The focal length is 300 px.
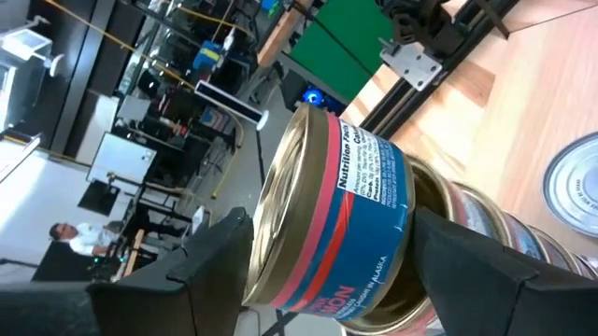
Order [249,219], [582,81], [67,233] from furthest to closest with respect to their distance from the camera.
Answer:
[67,233], [582,81], [249,219]

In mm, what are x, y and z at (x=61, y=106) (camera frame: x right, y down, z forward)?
(-3169, -844, 3940)

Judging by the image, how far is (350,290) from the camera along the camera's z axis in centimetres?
10.2

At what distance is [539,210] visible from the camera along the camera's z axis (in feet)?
0.885

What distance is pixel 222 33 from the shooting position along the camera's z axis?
12.821ft

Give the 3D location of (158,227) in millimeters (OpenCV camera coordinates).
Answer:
(-1921, 757, 4035)

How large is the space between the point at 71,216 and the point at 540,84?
475.2 centimetres

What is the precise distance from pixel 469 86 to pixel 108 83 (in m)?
4.662

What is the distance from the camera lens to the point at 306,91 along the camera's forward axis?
2056 mm

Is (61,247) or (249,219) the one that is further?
(61,247)

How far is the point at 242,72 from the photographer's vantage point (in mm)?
3935

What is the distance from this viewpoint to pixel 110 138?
4.243 m

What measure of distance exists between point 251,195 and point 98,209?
174.9 cm

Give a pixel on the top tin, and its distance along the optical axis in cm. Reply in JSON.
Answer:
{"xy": [341, 215], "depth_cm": 9.5}

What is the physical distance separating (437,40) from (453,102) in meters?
0.097

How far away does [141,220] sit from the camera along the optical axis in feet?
12.588

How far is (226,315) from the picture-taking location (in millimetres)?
80

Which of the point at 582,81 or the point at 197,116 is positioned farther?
the point at 197,116
